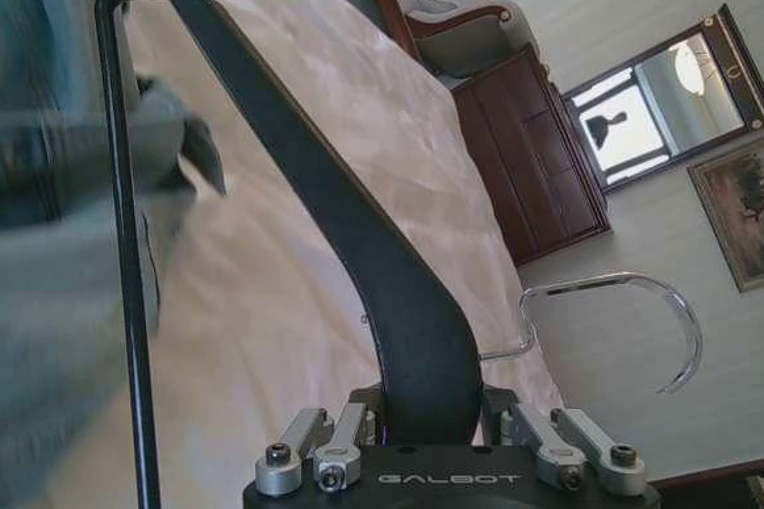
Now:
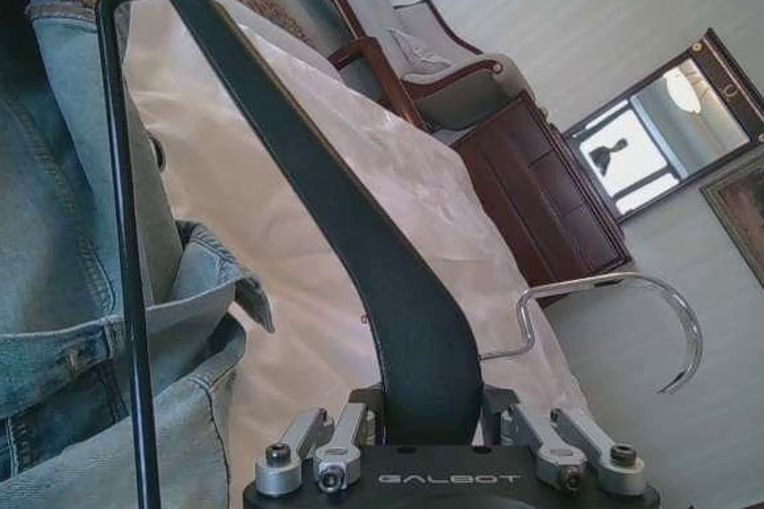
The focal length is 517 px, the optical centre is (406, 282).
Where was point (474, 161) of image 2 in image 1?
[467, 106]
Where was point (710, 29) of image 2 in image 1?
[725, 5]
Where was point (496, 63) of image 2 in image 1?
[504, 11]
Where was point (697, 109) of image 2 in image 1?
[700, 90]
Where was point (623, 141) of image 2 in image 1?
[623, 114]
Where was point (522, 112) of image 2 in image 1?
[524, 66]
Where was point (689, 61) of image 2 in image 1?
[699, 36]
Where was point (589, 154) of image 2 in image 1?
[586, 121]
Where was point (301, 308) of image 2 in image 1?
[261, 194]
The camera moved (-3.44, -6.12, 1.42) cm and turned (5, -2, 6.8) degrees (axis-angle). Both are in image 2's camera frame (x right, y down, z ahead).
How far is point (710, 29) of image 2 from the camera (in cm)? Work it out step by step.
Match in image 1: (725, 5)
Lens distortion: small
Without the rotation = (725, 5) rotated by (-5, 2, -6.8) degrees = (703, 20)
Parallax in y = 20 - 29 = -9 px, too small to triangulate
Depth by eye ≈ 294.1 cm
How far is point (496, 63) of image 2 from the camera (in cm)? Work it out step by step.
Match in image 1: (504, 11)
Lens distortion: small
Without the rotation = (504, 11) rotated by (-5, 2, -6.8) degrees = (489, 54)
Parallax in y = 54 - 63 = -9 px, too small to triangulate
Depth by eye ≈ 281.0 cm
